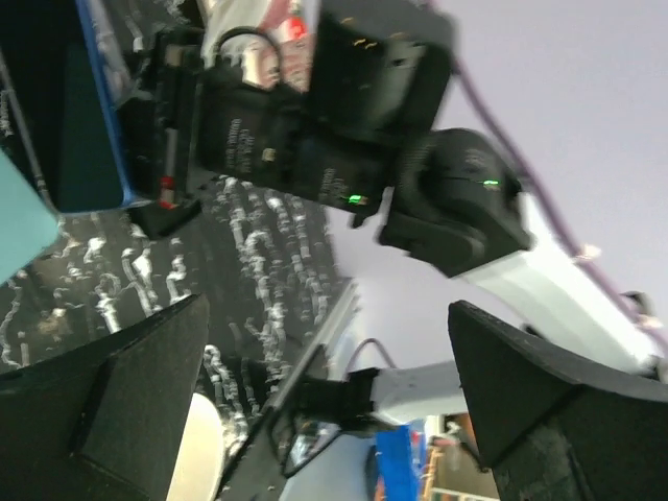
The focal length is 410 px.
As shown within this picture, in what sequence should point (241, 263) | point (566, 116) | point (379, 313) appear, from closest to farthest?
point (241, 263) → point (566, 116) → point (379, 313)

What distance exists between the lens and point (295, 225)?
0.630 m

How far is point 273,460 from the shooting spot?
1.768 ft

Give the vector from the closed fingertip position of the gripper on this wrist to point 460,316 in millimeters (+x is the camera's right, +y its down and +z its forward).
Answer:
(44, 2, -13)

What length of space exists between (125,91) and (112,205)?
69 millimetres

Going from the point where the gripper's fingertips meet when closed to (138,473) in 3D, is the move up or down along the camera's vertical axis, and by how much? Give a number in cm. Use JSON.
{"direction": "down", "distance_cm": 3.2}

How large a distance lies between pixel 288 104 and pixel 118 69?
0.348 feet

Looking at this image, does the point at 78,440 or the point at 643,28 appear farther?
the point at 643,28

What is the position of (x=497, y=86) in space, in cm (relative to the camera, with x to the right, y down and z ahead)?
(25.7, -26.7, 64.1)

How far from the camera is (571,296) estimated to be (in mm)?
276

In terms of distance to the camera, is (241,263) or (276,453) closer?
(241,263)

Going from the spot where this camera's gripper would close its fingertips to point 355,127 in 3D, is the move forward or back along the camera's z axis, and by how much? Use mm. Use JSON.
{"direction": "forward", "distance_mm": 54}

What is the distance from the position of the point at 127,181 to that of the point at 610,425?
0.855 ft

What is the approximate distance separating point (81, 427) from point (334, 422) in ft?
1.814

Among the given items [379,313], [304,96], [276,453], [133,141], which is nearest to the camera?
[304,96]

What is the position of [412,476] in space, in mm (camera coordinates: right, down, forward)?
(176, 508, 923)

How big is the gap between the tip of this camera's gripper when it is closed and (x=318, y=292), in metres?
0.562

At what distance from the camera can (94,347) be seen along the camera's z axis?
93mm

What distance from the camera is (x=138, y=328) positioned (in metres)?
0.106

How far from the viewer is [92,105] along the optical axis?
234 mm

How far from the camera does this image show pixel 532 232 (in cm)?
25.2

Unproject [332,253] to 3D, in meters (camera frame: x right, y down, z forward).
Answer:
(-0.006, -0.002, 0.772)

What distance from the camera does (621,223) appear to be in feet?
2.175

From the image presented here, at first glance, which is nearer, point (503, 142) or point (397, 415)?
point (397, 415)

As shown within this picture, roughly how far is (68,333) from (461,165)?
29.0 centimetres

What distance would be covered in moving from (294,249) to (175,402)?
1.676ft

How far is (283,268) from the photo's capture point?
23.14 inches
